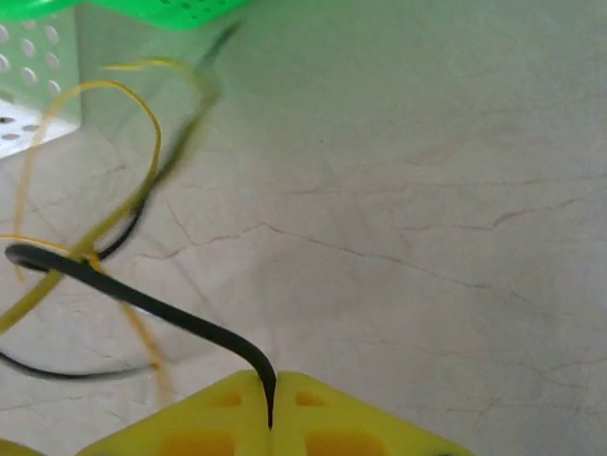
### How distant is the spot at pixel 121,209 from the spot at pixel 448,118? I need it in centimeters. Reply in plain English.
Just about 15.6 cm.

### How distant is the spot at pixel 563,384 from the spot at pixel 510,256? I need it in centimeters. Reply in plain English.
Just about 4.4 cm.

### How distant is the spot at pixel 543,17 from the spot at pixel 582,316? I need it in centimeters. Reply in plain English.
Just about 10.6 cm.

